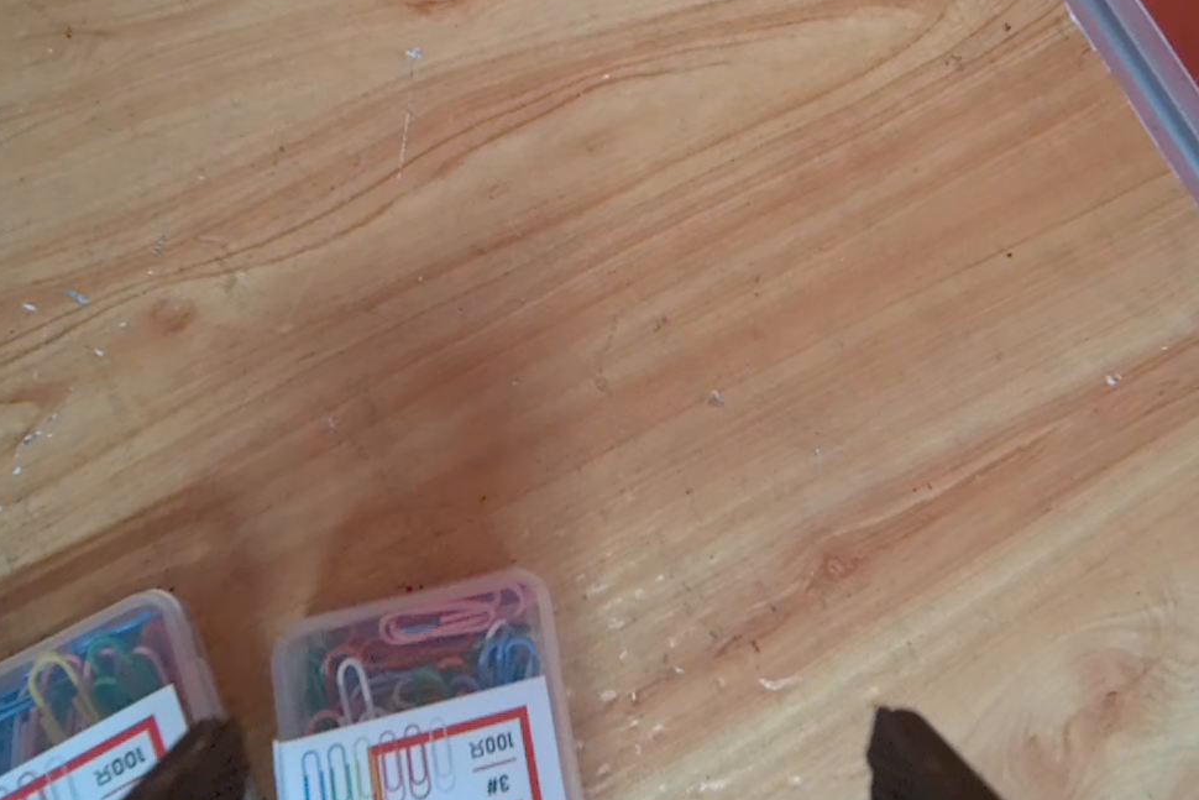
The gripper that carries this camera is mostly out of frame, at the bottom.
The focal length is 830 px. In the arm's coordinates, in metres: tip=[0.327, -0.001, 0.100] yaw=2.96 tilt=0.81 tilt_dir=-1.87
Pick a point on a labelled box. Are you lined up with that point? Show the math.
Labelled box: at (439, 799)
Going straight down, the gripper lands at: (526, 704)
Offset right in the image ≈ -0.016 m
Offset up in the image ≈ -0.014 m
Image right, in the arm's axes = (cos(yaw), sin(yaw)) = (cos(2.96), sin(2.96)) = (-0.984, 0.181)
Image up, in the arm's axes = (-sin(yaw), cos(yaw)) = (-0.181, -0.984)
Move = offset right · image right + offset up · image up = -0.016 · (-0.984, 0.181) + (-0.014) · (-0.181, -0.984) = (0.018, 0.011) m
Target = tip + move = (0.327, -0.001) + (0.018, 0.011) = (0.345, 0.010) m
Length of the move = √(0.018² + 0.011²) = 0.021 m
Lined up (within 0.02 m)? 0.021 ≥ 0.02, so no
